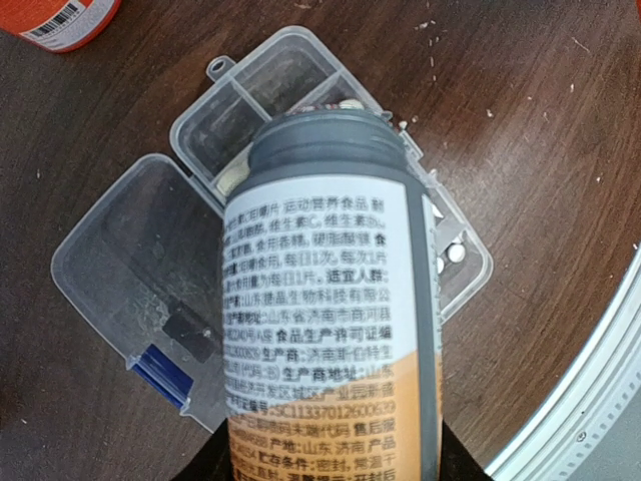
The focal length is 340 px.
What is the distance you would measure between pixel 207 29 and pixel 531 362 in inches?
9.39

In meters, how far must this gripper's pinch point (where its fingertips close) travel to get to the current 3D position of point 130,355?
0.079

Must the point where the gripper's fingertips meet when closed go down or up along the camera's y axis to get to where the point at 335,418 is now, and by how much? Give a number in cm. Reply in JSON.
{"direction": "up", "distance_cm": 2.6}

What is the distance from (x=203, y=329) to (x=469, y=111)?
0.498ft

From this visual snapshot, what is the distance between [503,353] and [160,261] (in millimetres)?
178

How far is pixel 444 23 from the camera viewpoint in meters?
0.123

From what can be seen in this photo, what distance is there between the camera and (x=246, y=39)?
0.115m

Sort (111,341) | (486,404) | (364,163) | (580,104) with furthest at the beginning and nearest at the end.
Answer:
(486,404) → (580,104) → (111,341) → (364,163)

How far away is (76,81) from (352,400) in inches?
6.37

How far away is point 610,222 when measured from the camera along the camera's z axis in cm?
15.8

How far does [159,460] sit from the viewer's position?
15.2 centimetres

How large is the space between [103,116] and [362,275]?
0.131m

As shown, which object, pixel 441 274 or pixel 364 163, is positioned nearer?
pixel 364 163

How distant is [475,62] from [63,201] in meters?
0.197

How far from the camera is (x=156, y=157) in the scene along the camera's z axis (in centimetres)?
10.8

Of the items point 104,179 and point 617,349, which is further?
point 617,349

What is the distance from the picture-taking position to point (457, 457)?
0.063m

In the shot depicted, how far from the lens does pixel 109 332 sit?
10.9 cm

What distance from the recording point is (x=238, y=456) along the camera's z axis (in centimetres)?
5.7

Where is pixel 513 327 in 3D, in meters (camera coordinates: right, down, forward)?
(0.099, 0.041, 0.161)

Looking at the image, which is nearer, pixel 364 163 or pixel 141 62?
pixel 364 163

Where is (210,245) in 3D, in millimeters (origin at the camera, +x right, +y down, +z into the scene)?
(-48, -2, 131)

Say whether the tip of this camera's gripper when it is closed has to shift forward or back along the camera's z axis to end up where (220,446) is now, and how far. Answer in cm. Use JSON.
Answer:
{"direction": "back", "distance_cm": 2.4}

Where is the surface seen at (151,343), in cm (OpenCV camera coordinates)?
(-8.1, 4.2, 13.6)

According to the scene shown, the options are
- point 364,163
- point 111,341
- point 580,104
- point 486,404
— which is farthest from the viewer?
point 486,404

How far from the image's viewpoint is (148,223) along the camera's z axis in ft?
0.411

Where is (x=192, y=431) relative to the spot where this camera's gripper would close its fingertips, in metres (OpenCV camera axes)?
(-0.073, 0.041, 0.056)
